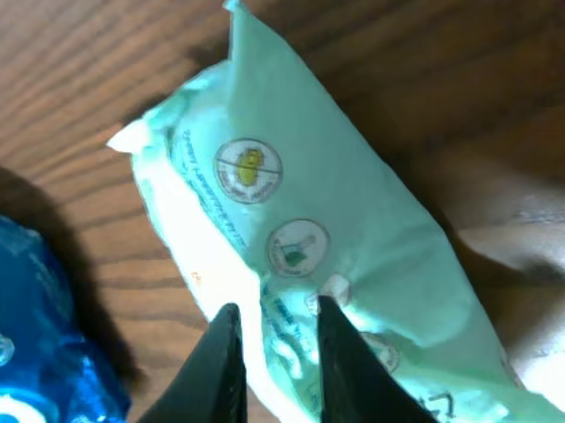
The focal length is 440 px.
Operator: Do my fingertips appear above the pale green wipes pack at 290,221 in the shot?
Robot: No.
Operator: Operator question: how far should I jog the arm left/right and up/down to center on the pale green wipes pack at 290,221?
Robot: 0.5 cm to the right, 2.0 cm up.
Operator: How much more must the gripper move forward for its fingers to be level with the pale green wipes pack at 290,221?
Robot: 1.6 cm.
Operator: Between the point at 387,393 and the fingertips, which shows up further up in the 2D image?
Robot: The fingertips.
